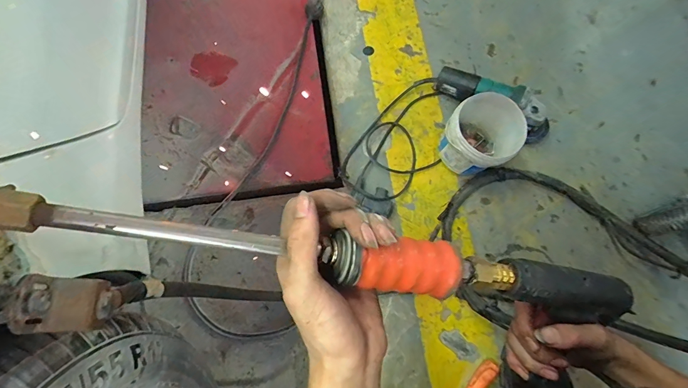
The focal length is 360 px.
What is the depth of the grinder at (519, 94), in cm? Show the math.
Endpoints: (443, 67), (549, 129)
True span ≈ 28.6 cm
Apparent span = √((549 − 443)² + (129 − 67)²) = 123 px
Distance from the camera = focal length × true span ÷ apparent span = 360 × 28.6 ÷ 123 = 83.7 cm
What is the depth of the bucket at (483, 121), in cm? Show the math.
Endpoints: (442, 136), (527, 136)
True span ≈ 18.2 cm
Apparent span = 527 − 442 = 85 px
Distance from the camera = focal length × true span ÷ apparent span = 360 × 18.2 ÷ 85 = 77.1 cm
